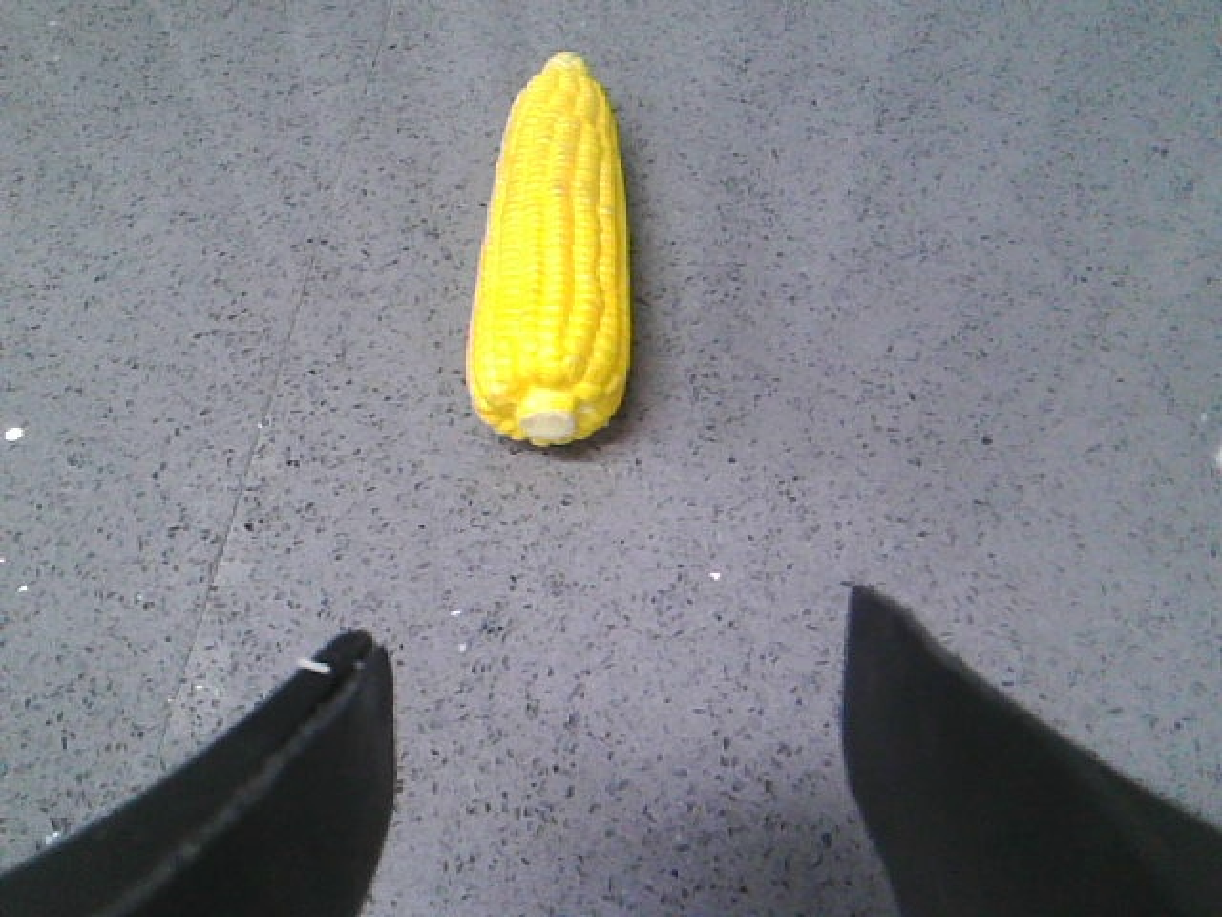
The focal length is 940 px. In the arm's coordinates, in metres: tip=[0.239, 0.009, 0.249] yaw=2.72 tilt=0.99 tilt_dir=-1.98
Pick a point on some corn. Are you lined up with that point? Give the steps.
Corn: pixel (548, 335)
Spot straight below the gripper: (648, 910)
Gap right in the picture ≈ -0.023 m
Gap up in the picture ≈ 0.144 m
Picture right, in the arm's axes = (cos(yaw), sin(yaw)) = (cos(2.72), sin(2.72)) = (-0.912, 0.409)
Picture up, in the arm's axes = (-sin(yaw), cos(yaw)) = (-0.409, -0.912)
Move = gap right × picture right + gap up × picture up = -0.023 × (-0.912, 0.409) + 0.144 × (-0.409, -0.912) = (-0.038, -0.141) m
New position = tip + move = (0.239, 0.009) + (-0.038, -0.141) = (0.201, -0.132) m
Distance to move = √((-0.038)² + (-0.141)²) = 0.146 m
Lined up (within 0.02 m)? 0.146 ≥ 0.02, so no
